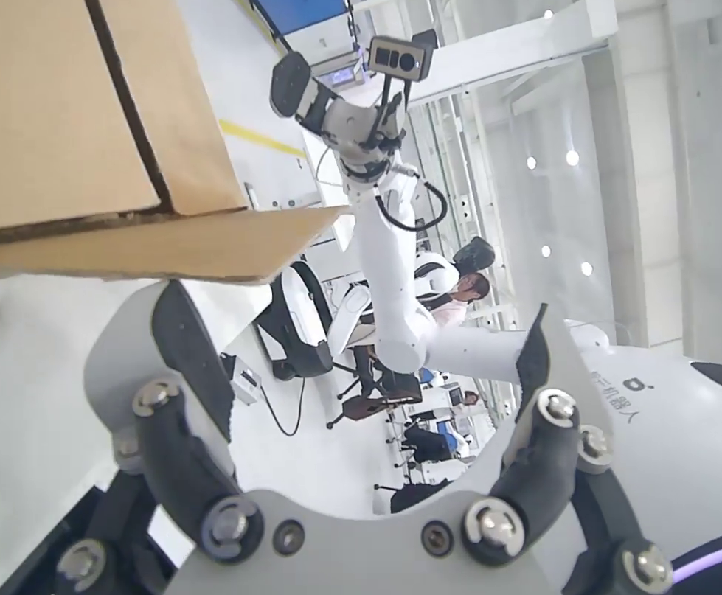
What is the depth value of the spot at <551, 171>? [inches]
213 inches
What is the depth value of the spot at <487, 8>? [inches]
188 inches
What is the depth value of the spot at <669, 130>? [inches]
151 inches
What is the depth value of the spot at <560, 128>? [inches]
199 inches
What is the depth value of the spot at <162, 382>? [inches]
3 inches
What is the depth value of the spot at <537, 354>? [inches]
4 inches
